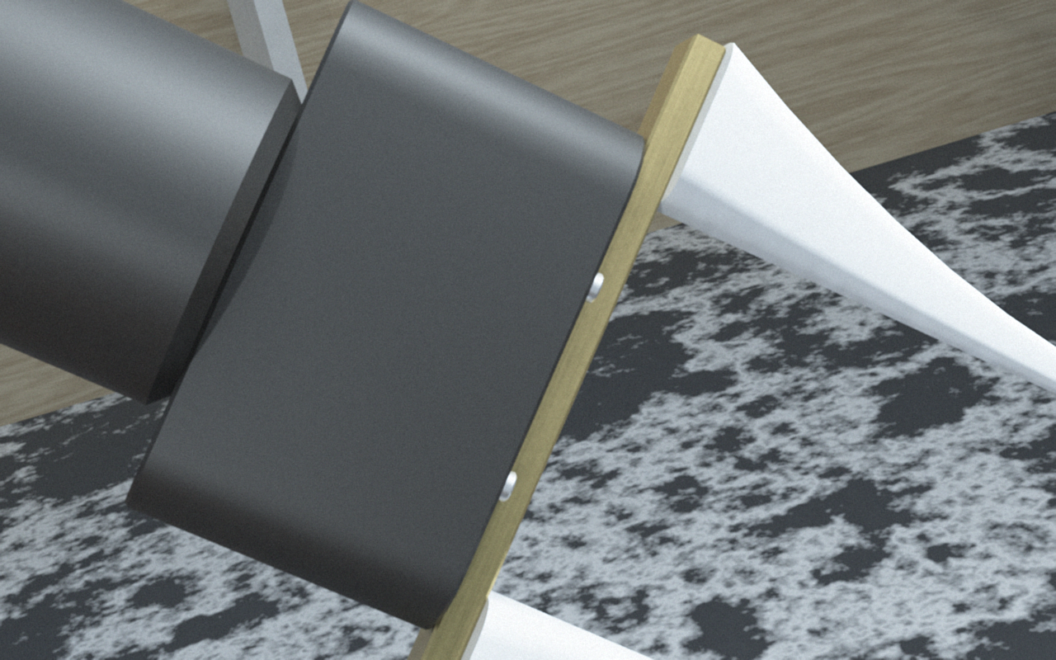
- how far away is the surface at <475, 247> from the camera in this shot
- About 0.8 feet.
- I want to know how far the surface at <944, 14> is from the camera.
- About 11.6 feet.
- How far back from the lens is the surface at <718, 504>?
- About 7.4 feet.
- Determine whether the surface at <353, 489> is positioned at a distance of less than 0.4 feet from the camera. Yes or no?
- No.
